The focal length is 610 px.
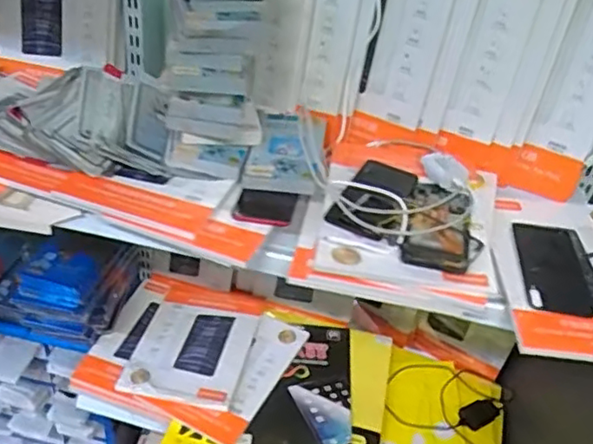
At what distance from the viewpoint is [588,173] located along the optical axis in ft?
2.827

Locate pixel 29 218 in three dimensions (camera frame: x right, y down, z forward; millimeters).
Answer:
(-341, -4, 760)

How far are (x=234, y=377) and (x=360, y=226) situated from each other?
430 mm

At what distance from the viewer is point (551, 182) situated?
33.54 inches

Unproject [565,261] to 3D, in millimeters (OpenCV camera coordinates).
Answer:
(318, 47, 742)

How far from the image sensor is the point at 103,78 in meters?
0.849

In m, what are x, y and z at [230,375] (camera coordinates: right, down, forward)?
(-0.110, 0.257, 1.012)

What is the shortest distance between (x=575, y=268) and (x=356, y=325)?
485mm

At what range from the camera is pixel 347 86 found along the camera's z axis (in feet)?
2.828

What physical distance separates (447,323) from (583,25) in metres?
0.549

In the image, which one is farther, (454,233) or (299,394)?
(299,394)

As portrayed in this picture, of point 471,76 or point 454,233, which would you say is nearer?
point 454,233

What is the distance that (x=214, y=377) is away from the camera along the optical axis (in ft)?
3.285

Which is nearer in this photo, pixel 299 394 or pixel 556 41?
pixel 556 41

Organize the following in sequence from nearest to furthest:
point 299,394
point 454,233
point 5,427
point 454,233, point 299,394, point 5,427

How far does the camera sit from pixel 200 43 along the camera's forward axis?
0.709 metres

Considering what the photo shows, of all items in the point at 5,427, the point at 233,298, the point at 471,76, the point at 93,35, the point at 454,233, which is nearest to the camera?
the point at 454,233

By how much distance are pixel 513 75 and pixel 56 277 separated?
29.68 inches

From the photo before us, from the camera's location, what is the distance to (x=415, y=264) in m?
0.676

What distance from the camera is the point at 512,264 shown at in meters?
0.717

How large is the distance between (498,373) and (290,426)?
15.60 inches

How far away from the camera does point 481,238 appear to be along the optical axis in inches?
28.28

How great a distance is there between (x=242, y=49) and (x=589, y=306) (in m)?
0.491
